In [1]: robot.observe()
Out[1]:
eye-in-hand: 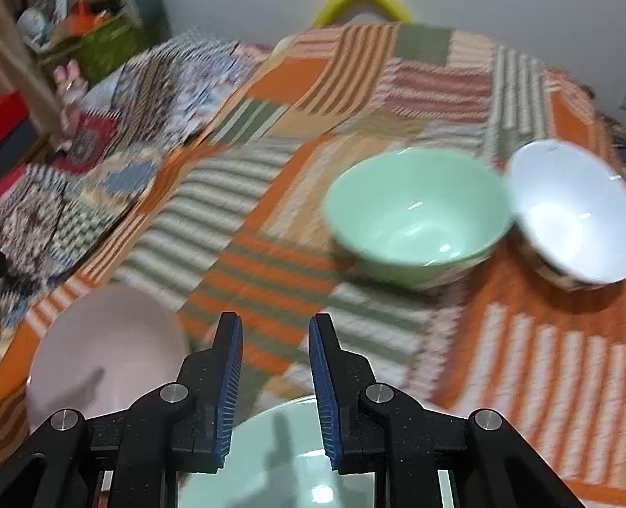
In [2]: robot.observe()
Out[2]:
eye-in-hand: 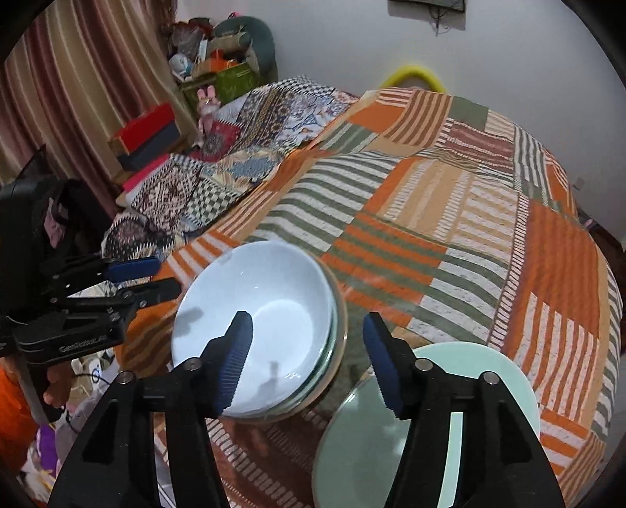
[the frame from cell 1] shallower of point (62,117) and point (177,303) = point (177,303)
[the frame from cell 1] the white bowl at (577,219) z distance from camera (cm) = 27.7
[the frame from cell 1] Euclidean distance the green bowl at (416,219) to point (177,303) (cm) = 22.3
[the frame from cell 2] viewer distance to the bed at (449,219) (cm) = 26.0
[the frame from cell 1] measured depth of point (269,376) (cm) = 24.4
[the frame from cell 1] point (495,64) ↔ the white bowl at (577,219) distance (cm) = 40.3
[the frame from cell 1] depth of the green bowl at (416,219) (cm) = 30.8
